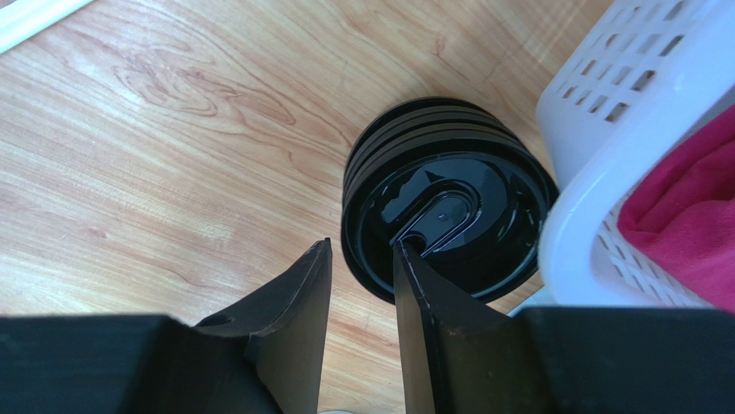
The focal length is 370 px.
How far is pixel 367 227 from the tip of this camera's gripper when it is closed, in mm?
11

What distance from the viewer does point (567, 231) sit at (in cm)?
9.6

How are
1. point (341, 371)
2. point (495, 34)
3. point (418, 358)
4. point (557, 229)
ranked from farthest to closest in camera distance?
point (341, 371)
point (495, 34)
point (557, 229)
point (418, 358)

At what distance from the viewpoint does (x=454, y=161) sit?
149 millimetres

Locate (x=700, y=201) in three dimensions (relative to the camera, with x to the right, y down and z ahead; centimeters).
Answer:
(12.4, -0.1, 13.4)

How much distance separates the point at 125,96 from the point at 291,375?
166 mm

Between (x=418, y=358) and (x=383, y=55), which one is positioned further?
(x=383, y=55)

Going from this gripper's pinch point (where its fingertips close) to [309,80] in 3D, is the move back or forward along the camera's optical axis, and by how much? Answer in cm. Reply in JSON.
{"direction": "forward", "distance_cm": 2.5}

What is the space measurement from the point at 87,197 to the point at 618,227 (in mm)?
259

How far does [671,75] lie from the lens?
3.15 inches

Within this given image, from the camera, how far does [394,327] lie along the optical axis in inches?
10.76

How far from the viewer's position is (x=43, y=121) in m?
0.175

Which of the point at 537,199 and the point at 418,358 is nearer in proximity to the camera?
the point at 418,358

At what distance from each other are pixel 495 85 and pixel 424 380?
0.158 meters

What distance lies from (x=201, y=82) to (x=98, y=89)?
0.047m

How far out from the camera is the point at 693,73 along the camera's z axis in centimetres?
7.9

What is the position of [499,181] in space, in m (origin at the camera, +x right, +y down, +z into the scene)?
(0.057, -0.010, 0.155)

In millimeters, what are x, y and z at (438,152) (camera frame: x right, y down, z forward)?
(28, -19, 136)

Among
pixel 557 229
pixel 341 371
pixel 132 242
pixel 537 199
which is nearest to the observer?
pixel 557 229

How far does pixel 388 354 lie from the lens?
0.291 metres

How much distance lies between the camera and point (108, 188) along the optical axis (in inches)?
7.75

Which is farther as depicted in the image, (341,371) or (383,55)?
(341,371)

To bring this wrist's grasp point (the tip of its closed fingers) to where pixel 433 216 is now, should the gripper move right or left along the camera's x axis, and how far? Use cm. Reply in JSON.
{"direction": "right", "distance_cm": 3.2}

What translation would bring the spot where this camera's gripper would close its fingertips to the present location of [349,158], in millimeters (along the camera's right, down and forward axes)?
(-6, -40, 34)

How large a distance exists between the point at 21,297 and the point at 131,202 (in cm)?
11.3

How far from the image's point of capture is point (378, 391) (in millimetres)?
316

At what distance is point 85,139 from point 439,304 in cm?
19.2
